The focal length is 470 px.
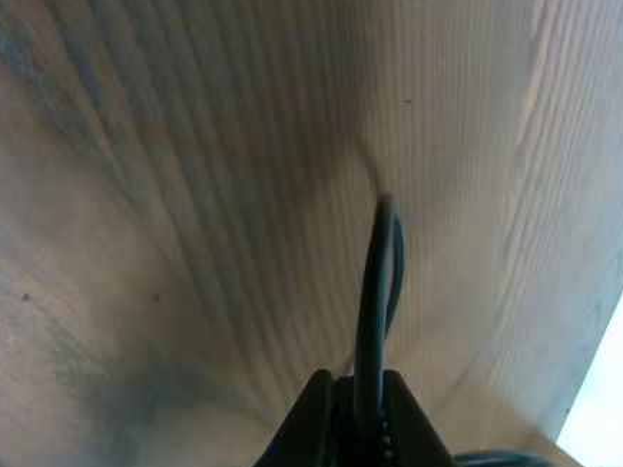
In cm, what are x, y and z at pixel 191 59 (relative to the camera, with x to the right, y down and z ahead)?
(-3.0, -4.4, 12.0)

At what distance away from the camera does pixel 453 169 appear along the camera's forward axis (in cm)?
21.6

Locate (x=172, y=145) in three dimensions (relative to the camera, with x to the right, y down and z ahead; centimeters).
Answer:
(-3.7, -2.4, 12.9)

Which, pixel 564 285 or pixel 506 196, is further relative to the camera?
pixel 564 285

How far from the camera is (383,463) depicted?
73mm

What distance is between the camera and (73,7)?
10.1cm

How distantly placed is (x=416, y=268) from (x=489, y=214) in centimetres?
6.0

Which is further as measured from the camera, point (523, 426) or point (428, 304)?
point (523, 426)

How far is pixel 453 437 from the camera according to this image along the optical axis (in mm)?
457

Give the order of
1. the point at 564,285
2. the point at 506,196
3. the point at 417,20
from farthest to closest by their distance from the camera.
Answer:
the point at 564,285 → the point at 506,196 → the point at 417,20

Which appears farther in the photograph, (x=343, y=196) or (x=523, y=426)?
(x=523, y=426)

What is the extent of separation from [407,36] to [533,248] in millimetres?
234

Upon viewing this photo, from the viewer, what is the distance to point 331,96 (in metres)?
0.152

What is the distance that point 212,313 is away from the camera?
0.170 m

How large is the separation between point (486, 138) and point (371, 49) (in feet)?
0.311

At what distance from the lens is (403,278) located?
23.8cm

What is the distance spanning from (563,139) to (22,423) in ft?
0.970

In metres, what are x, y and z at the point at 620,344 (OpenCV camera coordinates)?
(0.516, 0.186, 0.726)

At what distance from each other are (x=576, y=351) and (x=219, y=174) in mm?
685

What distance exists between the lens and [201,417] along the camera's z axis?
7.70 inches

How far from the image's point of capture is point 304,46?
0.137 metres

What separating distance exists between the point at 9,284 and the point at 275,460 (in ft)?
0.313

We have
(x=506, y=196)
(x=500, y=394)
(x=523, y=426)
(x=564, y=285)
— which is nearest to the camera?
(x=506, y=196)
